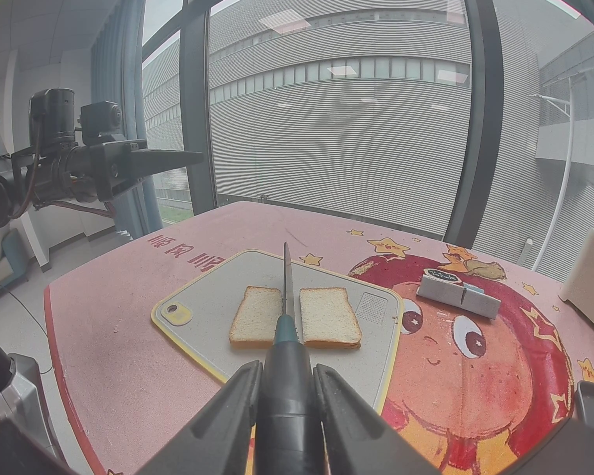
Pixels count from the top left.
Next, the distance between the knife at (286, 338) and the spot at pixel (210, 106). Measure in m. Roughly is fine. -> 1.48 m
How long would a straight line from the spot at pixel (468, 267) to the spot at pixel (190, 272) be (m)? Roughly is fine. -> 0.48 m
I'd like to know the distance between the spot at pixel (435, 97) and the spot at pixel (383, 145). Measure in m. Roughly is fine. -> 0.29 m
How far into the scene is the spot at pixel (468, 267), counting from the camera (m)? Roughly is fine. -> 0.31 m
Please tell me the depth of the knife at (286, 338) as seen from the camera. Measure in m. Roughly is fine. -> 0.09 m
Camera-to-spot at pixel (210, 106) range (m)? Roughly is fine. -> 1.13 m
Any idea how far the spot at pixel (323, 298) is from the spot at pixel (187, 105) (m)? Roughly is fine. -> 1.36 m
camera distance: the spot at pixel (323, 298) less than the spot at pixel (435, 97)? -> yes
